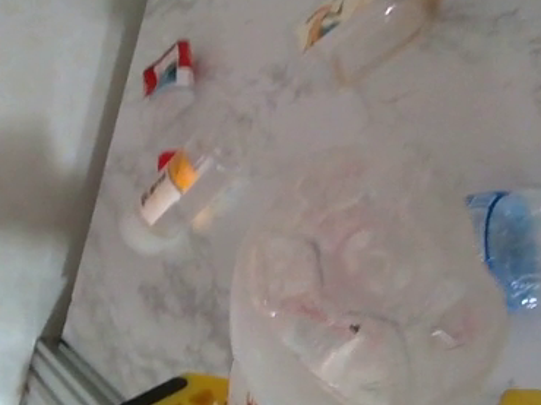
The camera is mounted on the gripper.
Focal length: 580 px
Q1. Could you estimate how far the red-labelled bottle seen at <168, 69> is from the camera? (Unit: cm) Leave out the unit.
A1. 63.8

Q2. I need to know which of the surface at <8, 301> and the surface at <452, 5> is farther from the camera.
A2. surface at <8, 301>

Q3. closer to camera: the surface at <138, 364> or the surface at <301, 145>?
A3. surface at <301, 145>

